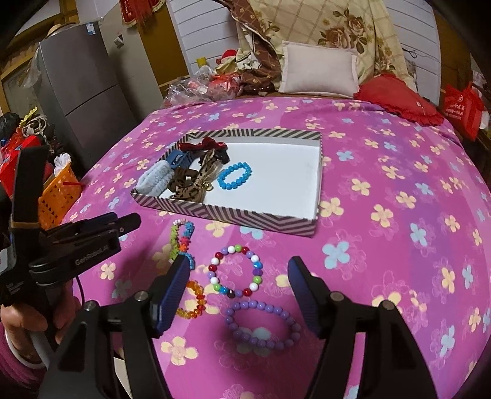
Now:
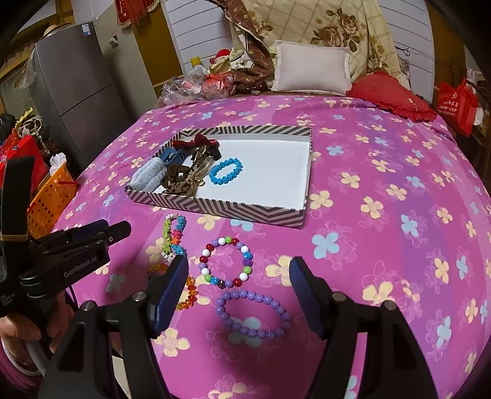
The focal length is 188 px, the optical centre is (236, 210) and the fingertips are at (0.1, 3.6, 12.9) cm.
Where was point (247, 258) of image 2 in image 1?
[258, 268]
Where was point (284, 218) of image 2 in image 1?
[296, 227]
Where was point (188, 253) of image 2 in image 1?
[196, 260]
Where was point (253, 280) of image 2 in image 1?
[263, 290]
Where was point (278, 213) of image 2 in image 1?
[289, 222]
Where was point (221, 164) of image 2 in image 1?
[230, 168]
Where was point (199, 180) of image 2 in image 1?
[208, 185]
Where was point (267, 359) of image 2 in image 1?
[276, 368]
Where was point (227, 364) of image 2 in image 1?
[235, 373]
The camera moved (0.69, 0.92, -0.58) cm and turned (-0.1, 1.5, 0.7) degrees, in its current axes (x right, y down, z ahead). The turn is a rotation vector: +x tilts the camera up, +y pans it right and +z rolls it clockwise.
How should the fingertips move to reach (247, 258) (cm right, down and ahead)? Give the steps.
In image 1: (258, 268)
Lens distortion: small
With the camera's turn undone = (258, 268) rotated by (0.1, -1.5, -0.7) degrees = (254, 267)
Shift in y = 267 - 258 = 9 px, too small to triangulate
Depth ≈ 21.1 cm
Right of the camera ≈ 1.3 cm
Down from the camera ≈ 5.6 cm
From the fingertips = (right, down, depth) - fingertips = (1.3, 5.6, 21.1) - (0.1, 3.6, 12.9) = (1.2, 2.0, 8.2) cm
If I closed now, would that point be between the fingertips? no
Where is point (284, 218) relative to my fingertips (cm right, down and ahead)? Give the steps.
In image 1: (296, 227)
Lens distortion: small
With the camera's turn undone = (296, 227) rotated by (0.1, -1.5, -0.7) degrees = (291, 226)
Shift in y = 226 - 218 = 8 px, too small to triangulate
Depth ≈ 22.4 cm
Right of the camera ≈ 5.9 cm
Down from the camera ≈ 1.1 cm
From the fingertips = (right, down, depth) - fingertips = (5.9, 1.1, 22.4) - (0.1, 3.6, 12.9) = (5.8, -2.5, 9.5) cm
If I closed now, would that point be between the fingertips? no
